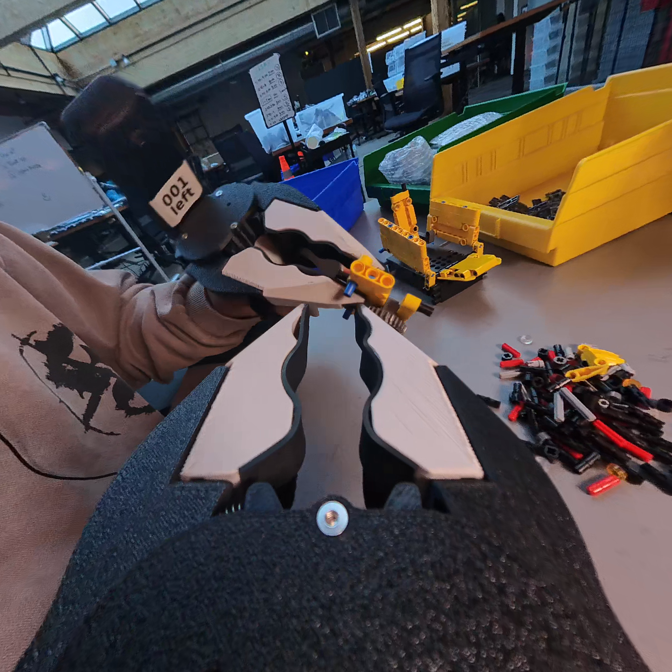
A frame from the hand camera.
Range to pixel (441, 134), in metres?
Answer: The depth is 0.583m.
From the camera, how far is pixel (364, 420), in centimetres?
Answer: Around 7.6cm.
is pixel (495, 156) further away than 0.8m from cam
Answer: no
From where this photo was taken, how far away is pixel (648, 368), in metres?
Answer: 0.186m or so.
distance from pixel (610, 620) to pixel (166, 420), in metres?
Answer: Approximately 0.095m.
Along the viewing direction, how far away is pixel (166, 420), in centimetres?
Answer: It's 7.5cm away.
